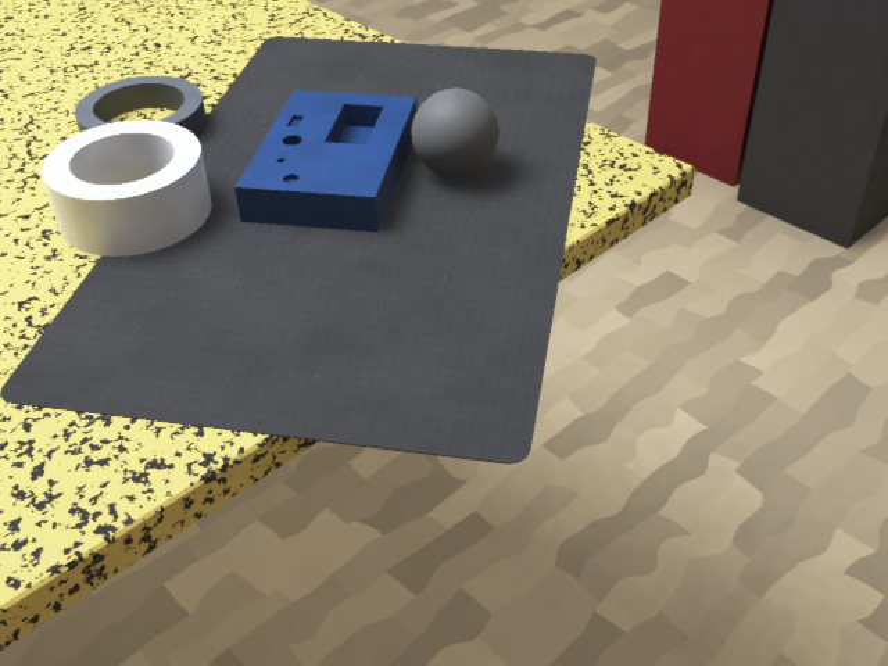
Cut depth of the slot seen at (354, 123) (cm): 2
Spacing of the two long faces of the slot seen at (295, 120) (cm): 1
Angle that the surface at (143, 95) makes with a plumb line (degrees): 0
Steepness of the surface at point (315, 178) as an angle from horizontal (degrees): 0
